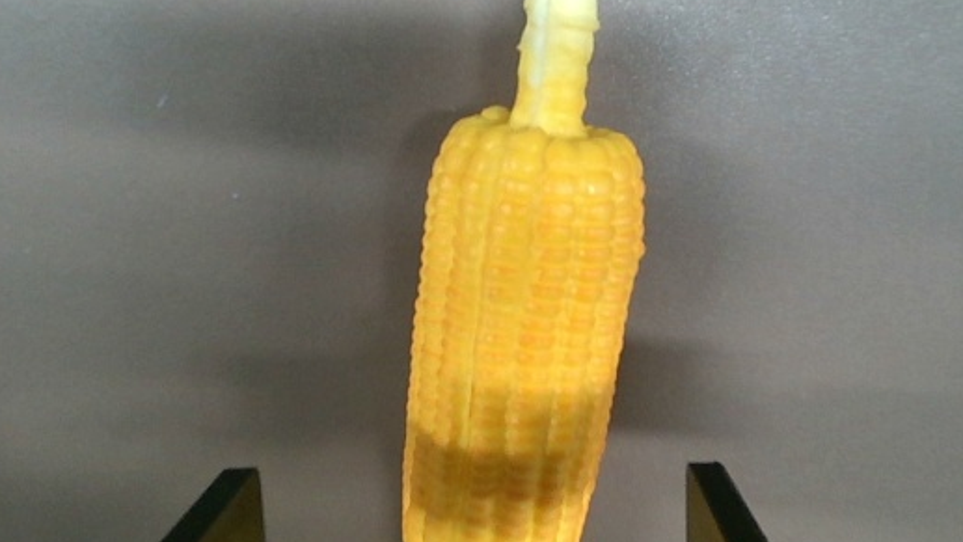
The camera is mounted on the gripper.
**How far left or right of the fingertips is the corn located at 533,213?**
Best guess: 1.3 centimetres right.

